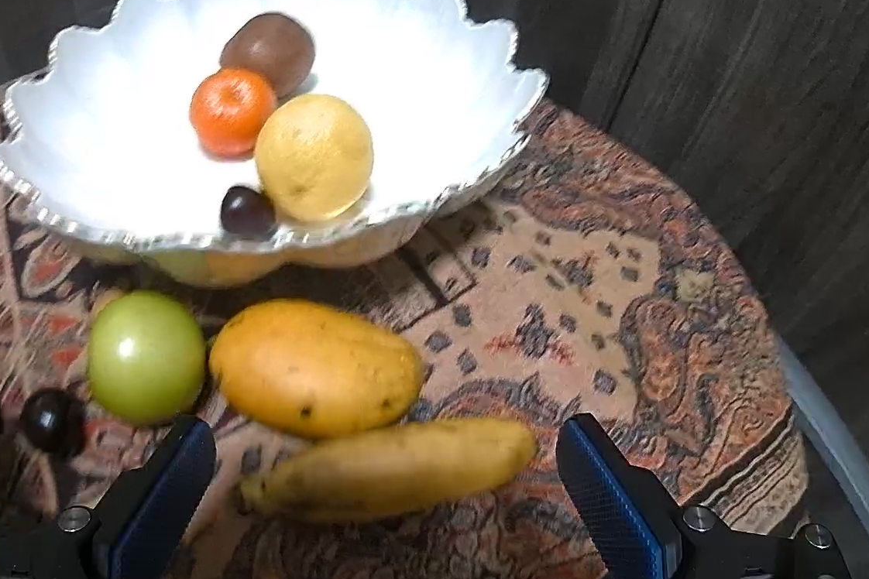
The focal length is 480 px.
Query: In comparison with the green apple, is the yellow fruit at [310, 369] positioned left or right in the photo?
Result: right
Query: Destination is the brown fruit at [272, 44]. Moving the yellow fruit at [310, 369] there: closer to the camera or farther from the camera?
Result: farther
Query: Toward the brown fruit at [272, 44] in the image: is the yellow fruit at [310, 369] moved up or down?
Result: up
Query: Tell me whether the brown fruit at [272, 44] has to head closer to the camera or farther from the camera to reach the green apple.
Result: closer
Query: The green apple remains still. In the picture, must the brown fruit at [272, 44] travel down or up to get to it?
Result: down
